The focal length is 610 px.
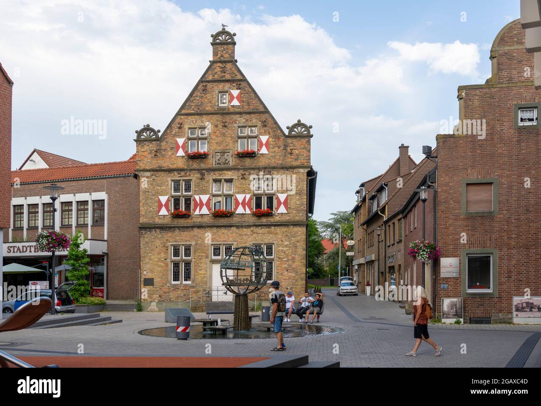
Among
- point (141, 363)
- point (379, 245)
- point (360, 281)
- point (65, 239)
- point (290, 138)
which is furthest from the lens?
point (360, 281)

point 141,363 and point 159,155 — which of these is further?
point 159,155

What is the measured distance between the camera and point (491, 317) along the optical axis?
23830 millimetres

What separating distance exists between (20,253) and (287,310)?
21215 millimetres

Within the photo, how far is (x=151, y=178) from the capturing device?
34086 millimetres

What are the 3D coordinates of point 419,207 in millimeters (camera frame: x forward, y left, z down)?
(29522, -7223, 237)

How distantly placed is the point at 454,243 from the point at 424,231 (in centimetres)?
139

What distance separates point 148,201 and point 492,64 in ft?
63.1

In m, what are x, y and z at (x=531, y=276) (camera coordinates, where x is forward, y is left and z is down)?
(23.68, -10.15, 2.85)

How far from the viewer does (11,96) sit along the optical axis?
23.9m

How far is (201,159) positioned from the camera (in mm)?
33826

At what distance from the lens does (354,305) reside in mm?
37795

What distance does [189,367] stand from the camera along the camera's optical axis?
9325 millimetres

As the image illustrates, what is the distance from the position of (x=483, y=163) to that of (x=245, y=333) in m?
11.9

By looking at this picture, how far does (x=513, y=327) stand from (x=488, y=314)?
1.25 meters

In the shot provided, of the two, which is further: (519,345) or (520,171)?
(520,171)

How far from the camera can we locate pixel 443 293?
79.1ft

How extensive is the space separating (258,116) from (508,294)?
16317mm

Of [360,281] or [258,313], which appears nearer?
[258,313]

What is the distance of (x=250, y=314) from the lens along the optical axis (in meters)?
29.4

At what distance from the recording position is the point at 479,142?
2421cm

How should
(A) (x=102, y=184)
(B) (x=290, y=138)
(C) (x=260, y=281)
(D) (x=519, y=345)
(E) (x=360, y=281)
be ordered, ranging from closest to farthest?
1. (D) (x=519, y=345)
2. (C) (x=260, y=281)
3. (B) (x=290, y=138)
4. (A) (x=102, y=184)
5. (E) (x=360, y=281)

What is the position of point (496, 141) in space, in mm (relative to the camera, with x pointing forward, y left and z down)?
(24094, -8960, -2432)
